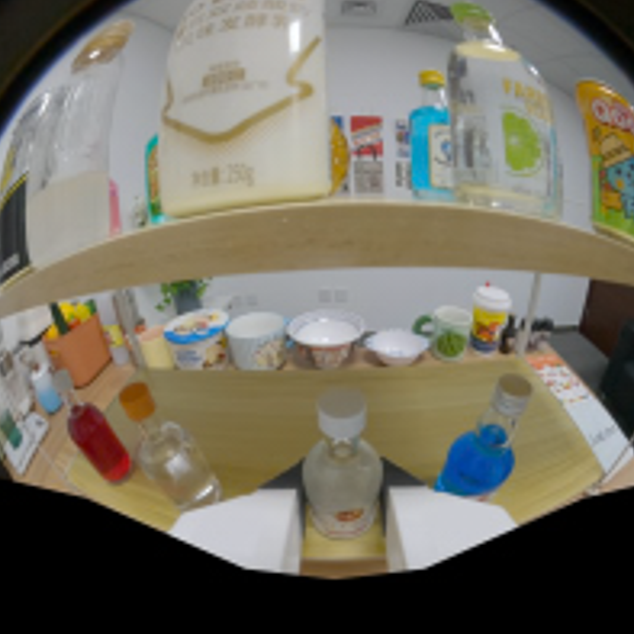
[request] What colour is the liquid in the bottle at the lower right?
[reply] Bright blue
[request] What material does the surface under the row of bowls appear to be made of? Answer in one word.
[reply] Wood
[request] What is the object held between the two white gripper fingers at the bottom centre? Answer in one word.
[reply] Bottle
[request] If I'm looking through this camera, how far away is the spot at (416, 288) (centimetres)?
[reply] ~194.2 centimeters
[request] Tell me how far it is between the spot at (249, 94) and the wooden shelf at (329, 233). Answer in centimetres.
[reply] ~4.1 centimeters
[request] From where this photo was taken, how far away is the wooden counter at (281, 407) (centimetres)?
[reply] ~24.2 centimeters
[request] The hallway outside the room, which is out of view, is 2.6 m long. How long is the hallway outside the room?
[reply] 2.6 m
